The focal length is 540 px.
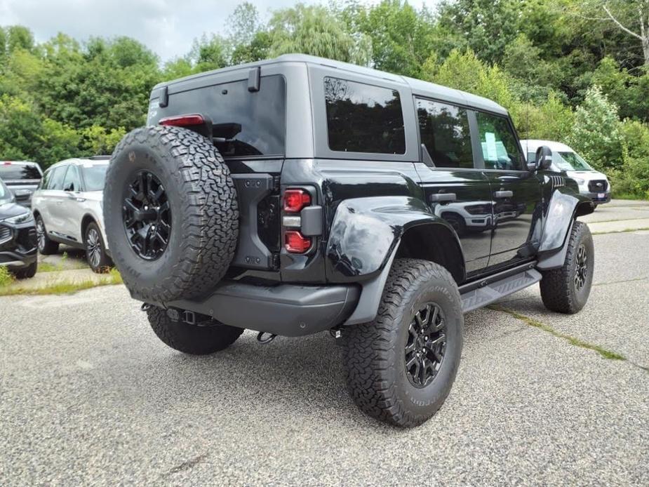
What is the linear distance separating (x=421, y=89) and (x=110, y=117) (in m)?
28.2

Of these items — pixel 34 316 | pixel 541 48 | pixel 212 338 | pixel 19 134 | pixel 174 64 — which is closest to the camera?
pixel 212 338

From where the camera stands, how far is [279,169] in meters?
2.62

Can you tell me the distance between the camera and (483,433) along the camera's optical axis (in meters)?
2.72

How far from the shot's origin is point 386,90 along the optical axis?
10.5 feet

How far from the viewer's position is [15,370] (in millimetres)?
3715

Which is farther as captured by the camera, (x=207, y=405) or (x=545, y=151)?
(x=545, y=151)

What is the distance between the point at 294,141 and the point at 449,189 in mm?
1238

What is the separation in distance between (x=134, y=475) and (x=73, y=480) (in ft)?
0.85

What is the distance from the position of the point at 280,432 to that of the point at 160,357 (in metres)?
1.52

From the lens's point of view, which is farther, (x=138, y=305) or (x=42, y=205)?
(x=42, y=205)

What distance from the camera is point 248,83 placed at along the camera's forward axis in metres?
2.81

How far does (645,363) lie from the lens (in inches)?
143

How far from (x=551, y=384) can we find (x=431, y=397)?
937 millimetres

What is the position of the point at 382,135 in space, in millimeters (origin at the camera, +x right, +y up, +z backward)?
(339, 626, -3113)

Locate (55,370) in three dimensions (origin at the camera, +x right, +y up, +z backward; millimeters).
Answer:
(-1868, -878, -3713)

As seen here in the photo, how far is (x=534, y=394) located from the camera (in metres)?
3.16

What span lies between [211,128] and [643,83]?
94.8 feet

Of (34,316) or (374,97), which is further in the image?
(34,316)

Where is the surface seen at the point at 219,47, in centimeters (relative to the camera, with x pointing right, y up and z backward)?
(-930, 1733, -4731)

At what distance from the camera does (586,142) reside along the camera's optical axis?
20359 mm

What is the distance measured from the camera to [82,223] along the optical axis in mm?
7770

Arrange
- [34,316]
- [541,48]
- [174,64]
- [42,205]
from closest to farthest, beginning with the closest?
[34,316]
[42,205]
[541,48]
[174,64]
